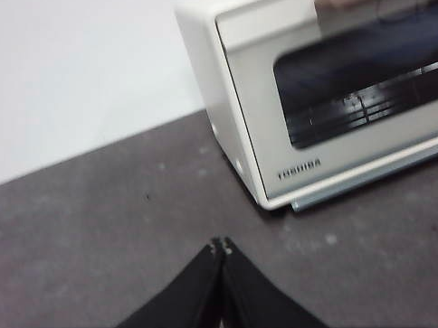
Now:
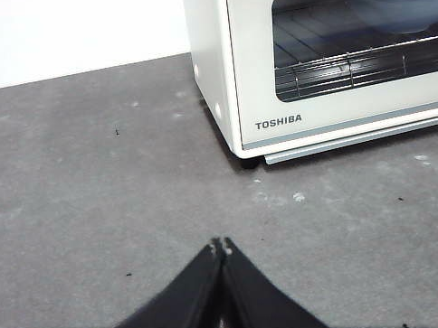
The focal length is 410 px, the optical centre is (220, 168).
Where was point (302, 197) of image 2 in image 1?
[335, 239]
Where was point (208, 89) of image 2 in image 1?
[227, 145]
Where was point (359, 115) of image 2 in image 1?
[378, 149]
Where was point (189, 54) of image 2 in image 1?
[206, 113]
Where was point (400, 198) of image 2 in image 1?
[434, 227]
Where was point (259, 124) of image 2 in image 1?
[280, 174]
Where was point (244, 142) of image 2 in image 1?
[268, 192]
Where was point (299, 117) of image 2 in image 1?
[318, 162]
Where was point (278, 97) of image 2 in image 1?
[294, 146]
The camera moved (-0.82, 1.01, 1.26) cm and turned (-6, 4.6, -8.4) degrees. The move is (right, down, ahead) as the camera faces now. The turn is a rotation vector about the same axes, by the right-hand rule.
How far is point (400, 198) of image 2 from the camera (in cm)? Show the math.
Same point in image 1: (434, 227)
Lens distortion: small
Without the rotation = (434, 227) rotated by (6, -4.6, 8.4) degrees = (384, 209)
Parallax in x = 384 − 400 = -16 px
Pixels from centre = 384 − 220 = 164 px
Depth = (focal length × move right − pixels from centre × move ahead) ÷ parallax = (410 × (-0.82) − 164 × 1.26) ÷ (-16) = (-336.2 − 206.64) ÷ (-16) = -542.84 ÷ (-16) = 33.9 cm
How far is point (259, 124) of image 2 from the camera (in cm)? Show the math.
Same point in image 1: (280, 174)
Lens distortion: small
Without the rotation = (280, 174) rotated by (6, -4.6, 8.4) degrees = (249, 137)
Parallax in y = 137 − 124 = 13 px
Pixels from centre = 137 − 168 = -31 px
Depth = (focal length × move down − pixels from centre × move ahead) ÷ parallax = (410 × 1.01 − (-31) × 1.26) ÷ 13 = (414.1 − (-39.06)) ÷ 13 = 453.16 ÷ 13 = 34.9 cm
